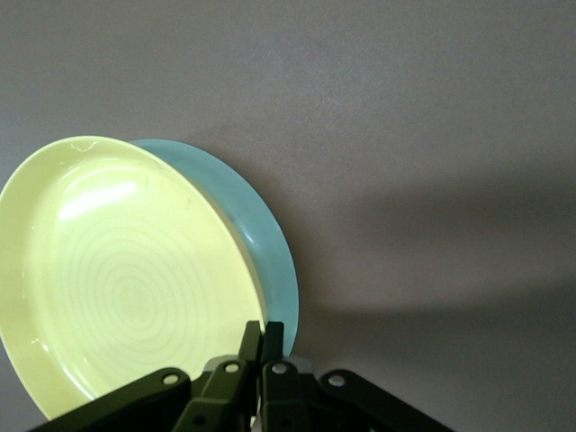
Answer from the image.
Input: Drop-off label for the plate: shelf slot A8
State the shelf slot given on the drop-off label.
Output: The shelf slot is A8.
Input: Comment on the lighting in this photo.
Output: Rather dim, with soft shadows and glare
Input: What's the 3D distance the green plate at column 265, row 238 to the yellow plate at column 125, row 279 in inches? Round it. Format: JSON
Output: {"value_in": 3}
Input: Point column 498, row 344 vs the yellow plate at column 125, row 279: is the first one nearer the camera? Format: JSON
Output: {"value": true}
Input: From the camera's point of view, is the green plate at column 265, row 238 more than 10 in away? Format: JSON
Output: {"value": false}
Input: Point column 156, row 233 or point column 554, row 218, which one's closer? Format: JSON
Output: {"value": "point column 554, row 218"}
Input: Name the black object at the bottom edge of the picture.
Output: A robot gripper
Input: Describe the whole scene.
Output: Two round plates, one pale yellow and one blue, overlap on a plain grey surface, with the yellow one in front. A black gripper reaches in from the bottom edge, its fingertips close to the plates' rims. Soft dark shadows fall across the surface on the right.
